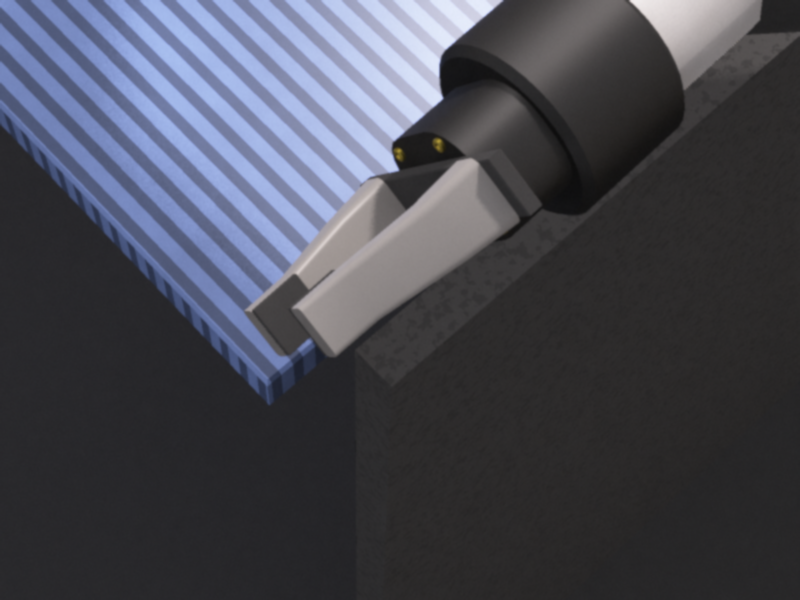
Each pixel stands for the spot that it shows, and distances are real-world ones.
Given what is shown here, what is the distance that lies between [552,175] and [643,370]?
44.7 cm

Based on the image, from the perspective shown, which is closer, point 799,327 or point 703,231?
point 703,231

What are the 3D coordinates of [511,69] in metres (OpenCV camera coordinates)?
(0.036, -0.075, 0.653)

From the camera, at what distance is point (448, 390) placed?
0.812 meters

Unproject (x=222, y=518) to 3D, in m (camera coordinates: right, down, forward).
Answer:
(-0.138, 0.170, 1.565)

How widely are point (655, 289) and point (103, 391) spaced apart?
0.740 m

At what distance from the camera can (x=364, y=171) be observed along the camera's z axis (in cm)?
100.1

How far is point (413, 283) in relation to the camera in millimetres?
629

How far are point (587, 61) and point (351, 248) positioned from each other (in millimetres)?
105

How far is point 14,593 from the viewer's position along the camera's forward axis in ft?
5.047

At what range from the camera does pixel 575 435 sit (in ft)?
3.556

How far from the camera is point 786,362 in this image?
58.41 inches

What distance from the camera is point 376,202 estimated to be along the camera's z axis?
0.698 metres

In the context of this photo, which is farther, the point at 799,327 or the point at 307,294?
the point at 799,327

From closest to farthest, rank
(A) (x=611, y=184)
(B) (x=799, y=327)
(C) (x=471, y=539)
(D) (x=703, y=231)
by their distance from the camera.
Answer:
(A) (x=611, y=184) < (D) (x=703, y=231) < (C) (x=471, y=539) < (B) (x=799, y=327)

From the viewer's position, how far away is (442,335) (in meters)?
0.755

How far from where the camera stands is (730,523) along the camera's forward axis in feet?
5.154

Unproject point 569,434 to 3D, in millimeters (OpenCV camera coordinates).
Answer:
(90, 71, 1069)

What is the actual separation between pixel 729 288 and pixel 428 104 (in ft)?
0.679

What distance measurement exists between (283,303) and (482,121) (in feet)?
0.295

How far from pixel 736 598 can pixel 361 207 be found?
931mm

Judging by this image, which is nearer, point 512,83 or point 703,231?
point 512,83

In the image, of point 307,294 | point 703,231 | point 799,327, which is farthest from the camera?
point 799,327
